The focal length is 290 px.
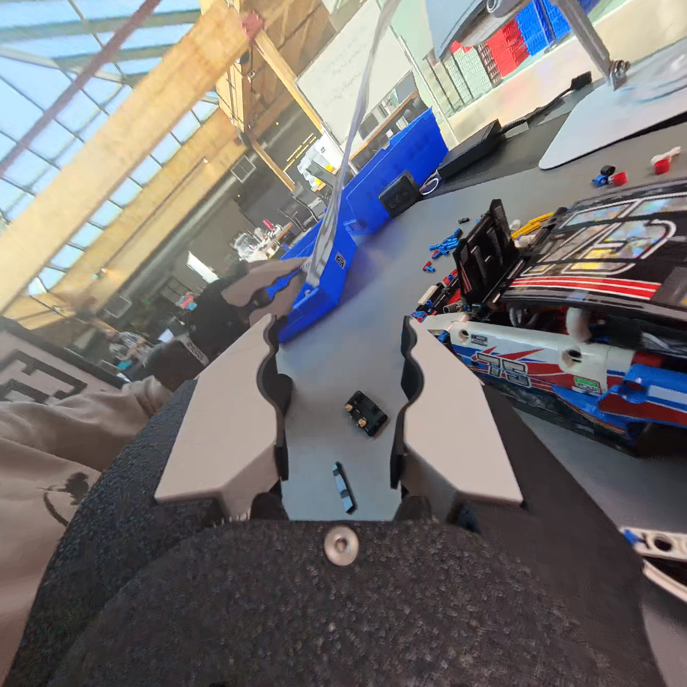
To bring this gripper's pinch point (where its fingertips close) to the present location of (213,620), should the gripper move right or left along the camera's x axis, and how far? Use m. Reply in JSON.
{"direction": "left", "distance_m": 0.019}

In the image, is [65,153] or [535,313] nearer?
[535,313]

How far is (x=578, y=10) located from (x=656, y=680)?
49.2 centimetres

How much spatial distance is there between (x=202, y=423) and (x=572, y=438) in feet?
0.568

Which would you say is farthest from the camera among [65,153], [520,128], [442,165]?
[65,153]

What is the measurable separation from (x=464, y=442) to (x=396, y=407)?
18.4 centimetres

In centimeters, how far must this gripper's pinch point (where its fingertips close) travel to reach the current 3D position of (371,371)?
17.5

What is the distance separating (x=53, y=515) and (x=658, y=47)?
10.417 ft

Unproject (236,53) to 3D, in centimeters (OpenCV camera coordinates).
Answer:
(-161.0, -437.2, 434.5)

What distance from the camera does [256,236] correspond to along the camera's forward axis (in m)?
4.734

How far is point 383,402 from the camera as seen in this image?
271 millimetres

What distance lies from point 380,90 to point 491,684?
3.478 metres

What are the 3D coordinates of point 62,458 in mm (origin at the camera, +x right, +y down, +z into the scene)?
(-322, 131, 330)

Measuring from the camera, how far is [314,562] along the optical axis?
0.156 feet

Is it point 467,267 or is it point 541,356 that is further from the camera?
point 467,267

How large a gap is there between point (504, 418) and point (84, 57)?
701.3 centimetres

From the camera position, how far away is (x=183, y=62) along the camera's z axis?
4151mm

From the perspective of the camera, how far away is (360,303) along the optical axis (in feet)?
1.534

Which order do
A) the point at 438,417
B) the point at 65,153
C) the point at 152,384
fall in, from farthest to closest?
the point at 65,153 → the point at 152,384 → the point at 438,417

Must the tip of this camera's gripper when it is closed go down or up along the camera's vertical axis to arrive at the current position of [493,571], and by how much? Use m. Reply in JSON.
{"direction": "down", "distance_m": 0.051}

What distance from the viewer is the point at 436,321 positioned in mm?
226

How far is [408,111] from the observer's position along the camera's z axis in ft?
11.292

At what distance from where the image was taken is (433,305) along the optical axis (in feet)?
0.825

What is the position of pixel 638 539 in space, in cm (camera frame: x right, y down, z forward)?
(10.6, 7.0, 10.3)

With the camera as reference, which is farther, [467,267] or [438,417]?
[467,267]

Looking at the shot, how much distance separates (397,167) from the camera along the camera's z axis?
0.651 m

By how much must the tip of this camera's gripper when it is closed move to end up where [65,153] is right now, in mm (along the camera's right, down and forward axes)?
(-4317, -2940, 4326)
